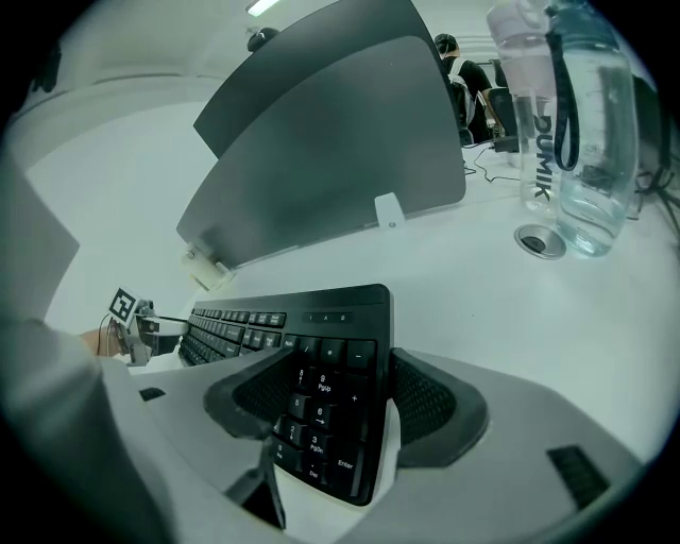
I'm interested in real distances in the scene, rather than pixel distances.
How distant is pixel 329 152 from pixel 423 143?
131 mm

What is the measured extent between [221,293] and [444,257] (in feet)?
1.842

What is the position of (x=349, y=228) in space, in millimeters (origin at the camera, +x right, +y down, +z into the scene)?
(15, -76, 296)

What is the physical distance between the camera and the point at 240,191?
0.282 m

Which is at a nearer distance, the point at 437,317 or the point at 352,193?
the point at 437,317

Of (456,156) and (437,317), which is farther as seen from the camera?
(456,156)

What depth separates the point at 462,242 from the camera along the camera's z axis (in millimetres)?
172

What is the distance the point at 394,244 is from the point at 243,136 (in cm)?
31.2

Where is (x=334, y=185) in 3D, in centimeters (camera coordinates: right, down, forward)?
(-1.1, -13.6, 24.1)

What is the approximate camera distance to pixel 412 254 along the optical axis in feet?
0.657

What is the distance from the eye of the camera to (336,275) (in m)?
0.242

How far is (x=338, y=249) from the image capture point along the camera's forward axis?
0.963 ft

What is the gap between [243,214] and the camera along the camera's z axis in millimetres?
324

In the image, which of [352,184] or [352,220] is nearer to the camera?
[352,184]

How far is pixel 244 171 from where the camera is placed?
24.8cm

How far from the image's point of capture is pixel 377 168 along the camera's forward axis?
0.206 meters

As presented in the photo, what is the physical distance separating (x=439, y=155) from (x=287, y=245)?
34.4 cm
